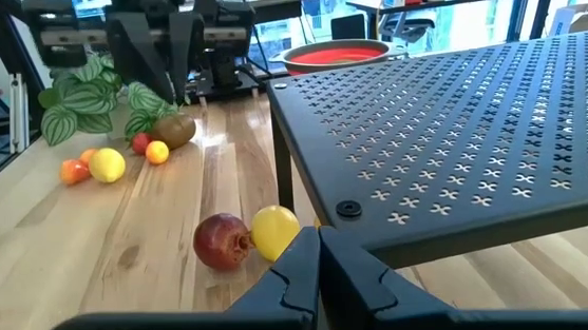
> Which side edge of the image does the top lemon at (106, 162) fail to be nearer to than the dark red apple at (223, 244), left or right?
Right.
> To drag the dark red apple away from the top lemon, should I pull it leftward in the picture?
No.
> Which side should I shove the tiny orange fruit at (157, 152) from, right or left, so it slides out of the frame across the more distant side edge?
Left.
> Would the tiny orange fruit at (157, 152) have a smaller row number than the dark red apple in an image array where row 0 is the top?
Yes.
